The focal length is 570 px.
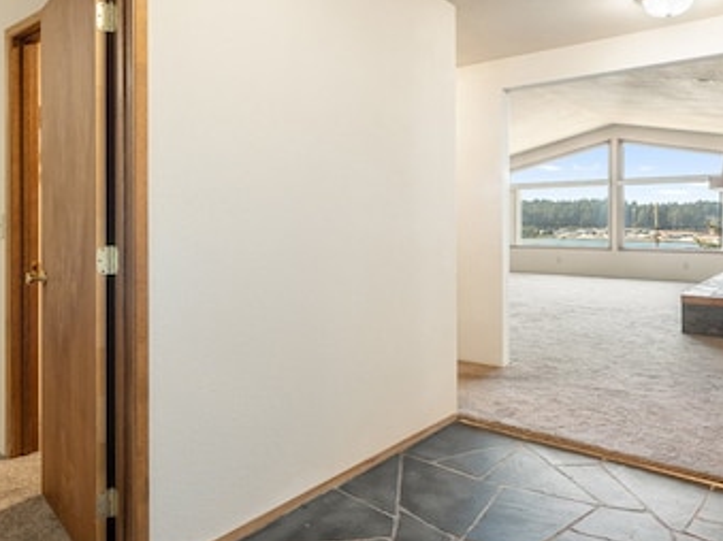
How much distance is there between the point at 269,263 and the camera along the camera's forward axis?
2278mm

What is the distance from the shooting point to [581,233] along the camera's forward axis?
1195 centimetres

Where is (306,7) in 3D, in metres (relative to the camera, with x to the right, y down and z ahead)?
(-0.23, -1.12, 2.36)

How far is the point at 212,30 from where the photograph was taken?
201 centimetres

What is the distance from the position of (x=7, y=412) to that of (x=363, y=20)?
8.56 ft

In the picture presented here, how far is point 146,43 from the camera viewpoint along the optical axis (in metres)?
1.82

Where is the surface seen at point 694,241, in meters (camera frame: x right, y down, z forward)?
(6.33, -0.56, 10.51)

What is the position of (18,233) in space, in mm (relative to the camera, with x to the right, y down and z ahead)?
(-1672, -192, 2857)

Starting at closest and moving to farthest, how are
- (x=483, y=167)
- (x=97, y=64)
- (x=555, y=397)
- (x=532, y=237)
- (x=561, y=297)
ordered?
(x=97, y=64)
(x=555, y=397)
(x=483, y=167)
(x=561, y=297)
(x=532, y=237)

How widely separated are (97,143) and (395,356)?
1731mm

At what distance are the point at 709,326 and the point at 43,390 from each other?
5577 mm

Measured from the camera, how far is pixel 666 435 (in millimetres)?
3007

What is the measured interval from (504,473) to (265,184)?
172cm

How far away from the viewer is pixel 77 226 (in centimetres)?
202

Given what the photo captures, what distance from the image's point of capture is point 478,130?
4.45m

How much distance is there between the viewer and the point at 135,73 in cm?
180

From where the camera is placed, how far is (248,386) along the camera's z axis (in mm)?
2229

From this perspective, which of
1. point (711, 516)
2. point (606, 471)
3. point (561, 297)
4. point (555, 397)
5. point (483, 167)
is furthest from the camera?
point (561, 297)

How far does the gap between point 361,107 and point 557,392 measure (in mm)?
2314

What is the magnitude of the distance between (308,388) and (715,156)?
10.5 meters

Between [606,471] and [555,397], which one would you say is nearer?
[606,471]

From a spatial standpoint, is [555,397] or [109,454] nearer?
[109,454]

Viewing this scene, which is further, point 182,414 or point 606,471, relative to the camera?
point 606,471
